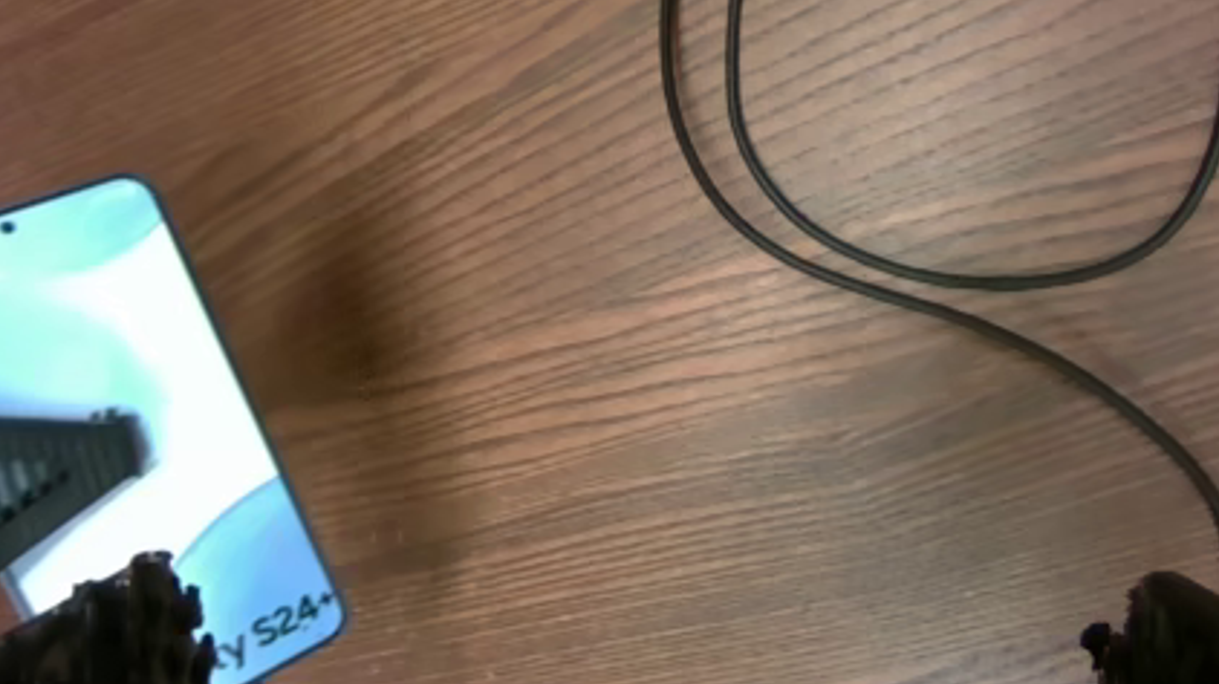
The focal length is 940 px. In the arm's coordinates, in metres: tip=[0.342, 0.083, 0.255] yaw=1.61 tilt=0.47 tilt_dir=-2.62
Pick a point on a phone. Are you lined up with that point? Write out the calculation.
Phone: pixel (36, 318)
Going straight down, the gripper lands at: (840, 358)
Gap right in the image ≈ -0.204 m
Gap up in the image ≈ 0.020 m
Image right, in the arm's axes = (cos(yaw), sin(yaw)) = (cos(1.61), sin(1.61)) = (-0.039, 0.999)
Image up, in the arm's axes = (-sin(yaw), cos(yaw)) = (-0.999, -0.039)
Move = gap right * image right + gap up * image up = -0.204 * (-0.039, 0.999) + 0.020 * (-0.999, -0.039) = (-0.012, -0.205) m
Target = tip + move = (0.342, 0.083) + (-0.012, -0.205) = (0.330, -0.122) m
Distance to move = sqrt((-0.012)^2 + (-0.205)^2) = 0.205 m
Lined up (within 0.02 m)? 0.205 >= 0.02, so no
